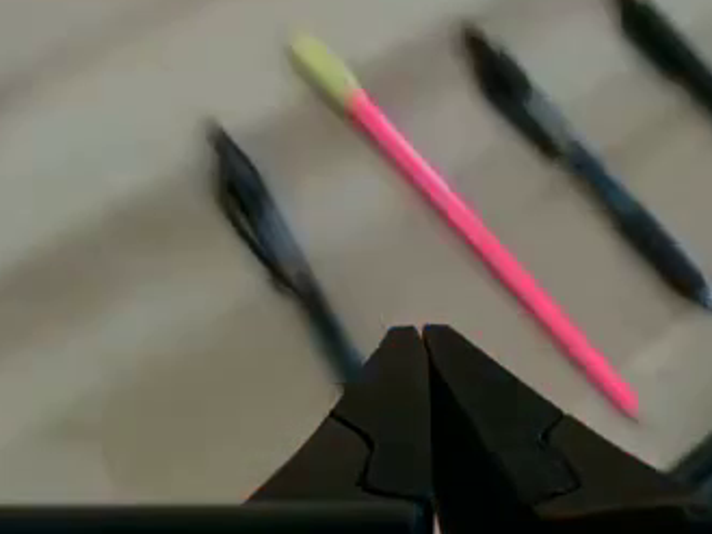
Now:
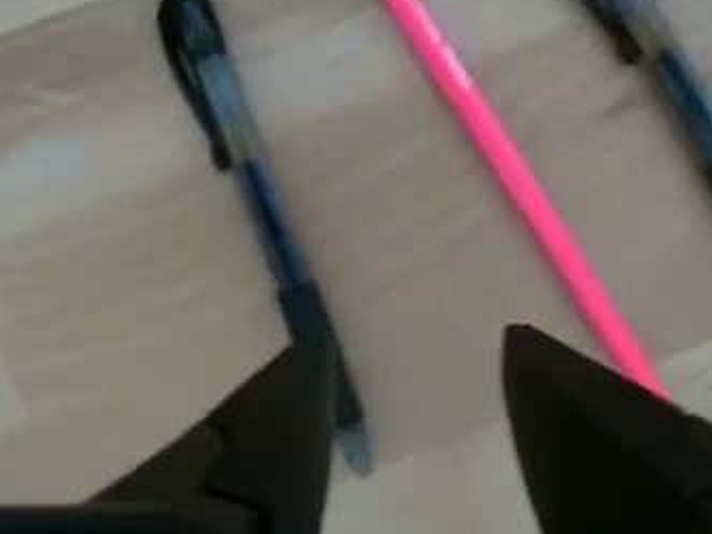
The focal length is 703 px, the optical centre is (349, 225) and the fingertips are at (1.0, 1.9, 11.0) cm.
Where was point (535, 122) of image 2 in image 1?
[498, 209]
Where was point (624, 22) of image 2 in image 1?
[546, 133]
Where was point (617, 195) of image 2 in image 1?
[565, 252]
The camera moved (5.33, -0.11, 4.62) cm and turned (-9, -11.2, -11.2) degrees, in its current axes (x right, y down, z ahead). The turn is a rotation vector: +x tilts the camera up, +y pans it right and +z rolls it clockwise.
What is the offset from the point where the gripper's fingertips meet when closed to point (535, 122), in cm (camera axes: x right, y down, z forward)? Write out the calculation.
Match in image 1: (498, 209)
Lens distortion: small
Corrected for the turn = (498, 209) rotated by (9, 11.2, 11.2) degrees = (664, 139)
Shift in x = 664 - 535 = 129 px
Pixels from centre = 664 - 349 = 315 px
Depth = (focal length * move right - pixels from centre * move ahead) / shift = (703 * 5.33 - 315 * 4.62) / 129 = (3746.99 - 1455.3) / 129 = 2291.69 / 129 = 17.8 cm
Right of the camera = (x - centre x) * depth / focal length = (535 - 349) * 17.8 / 703 = 4.7 cm
Down from the camera = (y - centre y) * depth / focal length = (122 - 225) * 17.8 / 703 = -2.6 cm
Offset = (right, down, depth) - fingertips = (4.7, -2.6, 17.8) - (1.0, 1.9, 11.0) = (3.7, -4.5, 6.8) cm
Between the fingers? no
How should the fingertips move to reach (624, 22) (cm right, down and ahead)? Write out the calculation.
Match in image 1: (546, 133)
Lens distortion: small
Corrected for the turn = (546, 133) rotated by (9, 11.2, 11.2) degrees = (741, 65)
Shift in x = 741 - 624 = 117 px
Pixels from centre = 741 - 349 = 392 px
Depth = (focal length * move right - pixels from centre * move ahead) / shift = (703 * 5.33 - 392 * 4.62) / 117 = (3746.99 - 1811.04) / 117 = 1935.95 / 117 = 16.5 cm
Right of the camera = (x - centre x) * depth / focal length = (624 - 349) * 16.5 / 703 = 6.5 cm
Down from the camera = (y - centre y) * depth / focal length = (22 - 225) * 16.5 / 703 = -4.8 cm
Offset = (right, down, depth) - fingertips = (6.5, -4.8, 16.5) - (1.0, 1.9, 11.0) = (5.5, -6.7, 5.5) cm
Between the fingers? no
